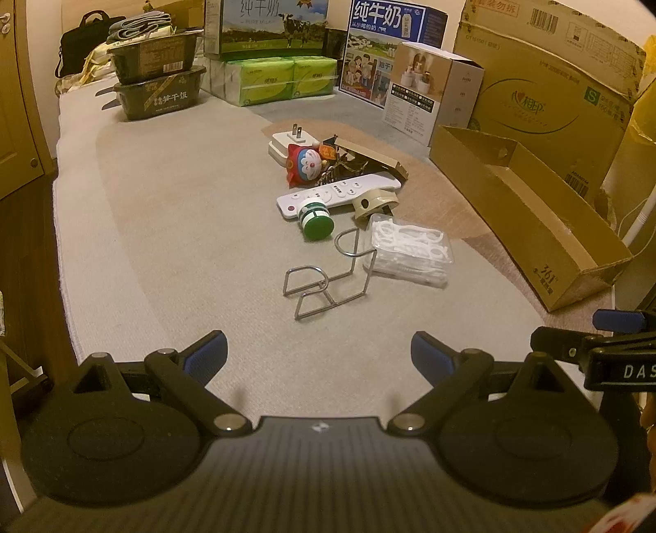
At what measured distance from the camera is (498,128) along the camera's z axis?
0.513 metres

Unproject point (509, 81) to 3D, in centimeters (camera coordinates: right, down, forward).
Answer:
(37.3, -35.1, 44.1)

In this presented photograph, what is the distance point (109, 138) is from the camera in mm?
440

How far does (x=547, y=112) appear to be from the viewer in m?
0.410

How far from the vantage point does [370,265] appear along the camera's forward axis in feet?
0.891

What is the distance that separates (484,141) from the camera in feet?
1.574

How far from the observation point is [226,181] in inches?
14.33

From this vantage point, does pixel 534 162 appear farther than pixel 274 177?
Yes

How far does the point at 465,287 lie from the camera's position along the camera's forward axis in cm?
28.6

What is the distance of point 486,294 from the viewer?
28.2 cm

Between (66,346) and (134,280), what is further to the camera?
(134,280)

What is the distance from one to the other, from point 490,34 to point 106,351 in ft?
2.511

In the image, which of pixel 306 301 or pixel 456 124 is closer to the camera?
pixel 306 301

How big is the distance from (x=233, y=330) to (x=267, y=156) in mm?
279

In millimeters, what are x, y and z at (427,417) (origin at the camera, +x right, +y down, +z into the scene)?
(24, 36, 60)

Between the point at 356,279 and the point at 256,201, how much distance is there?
150 millimetres

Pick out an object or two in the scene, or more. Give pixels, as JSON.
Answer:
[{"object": "clear plastic case", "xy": [410, 250]}, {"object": "wire rack", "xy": [328, 279]}]

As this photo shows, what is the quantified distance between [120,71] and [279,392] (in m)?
0.636
